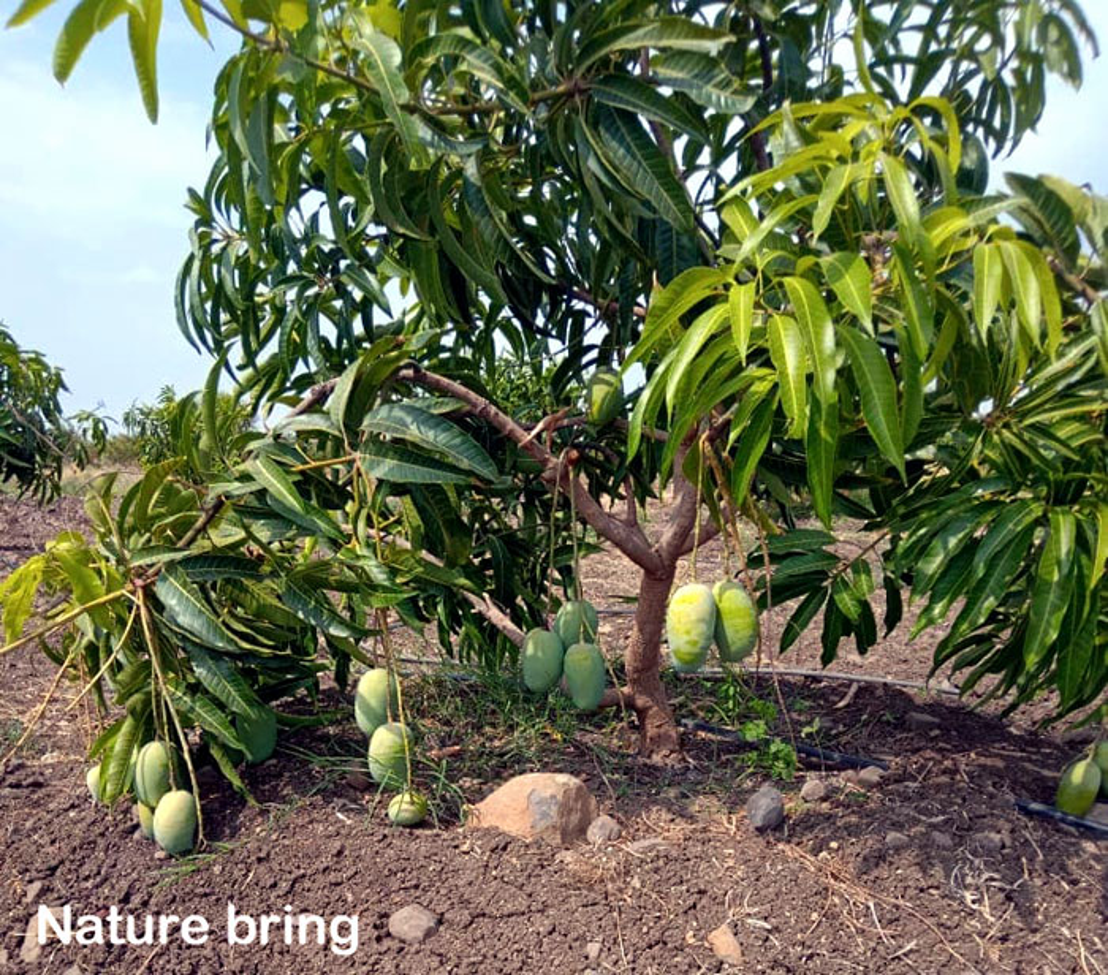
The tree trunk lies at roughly 2.3 m from the camera.
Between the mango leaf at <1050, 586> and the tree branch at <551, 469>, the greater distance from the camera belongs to the tree branch.
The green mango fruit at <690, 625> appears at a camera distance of 1.7 m.
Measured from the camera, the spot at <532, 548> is 2.3 m away.
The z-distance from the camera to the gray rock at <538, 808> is 1.9 m.
